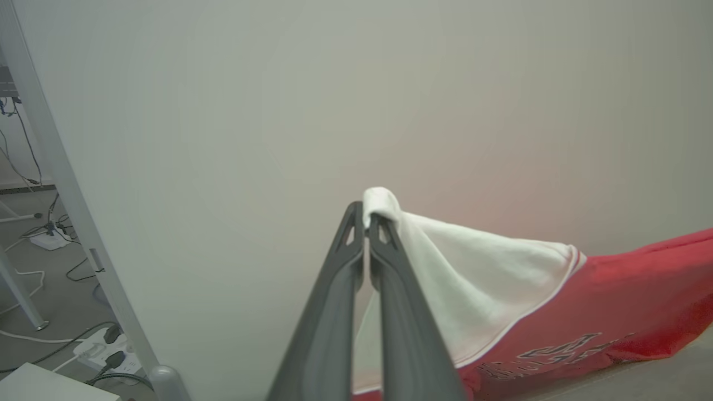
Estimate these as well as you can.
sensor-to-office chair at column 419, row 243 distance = not found
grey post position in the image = column 67, row 184
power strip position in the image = column 94, row 347
